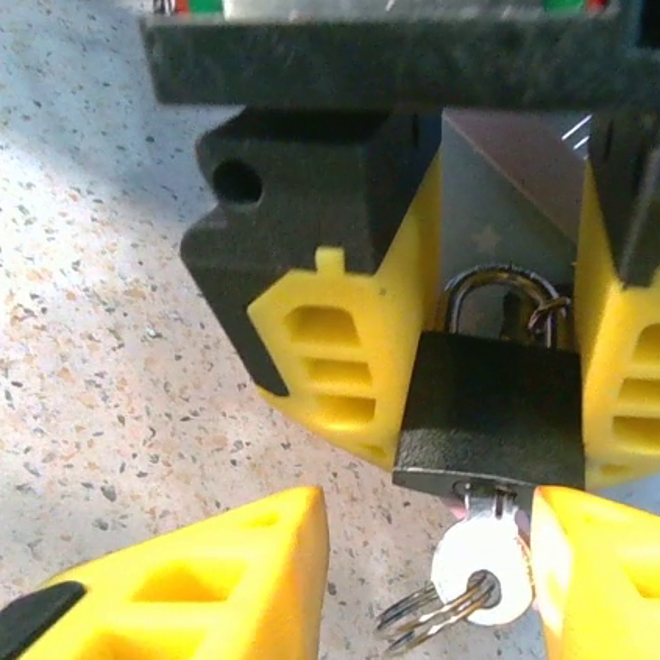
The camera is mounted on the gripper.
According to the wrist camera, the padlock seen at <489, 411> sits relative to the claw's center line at 10 mm up.
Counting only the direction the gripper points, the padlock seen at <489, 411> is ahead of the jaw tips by 14 mm.
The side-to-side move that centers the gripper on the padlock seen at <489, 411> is 10 mm to the right.
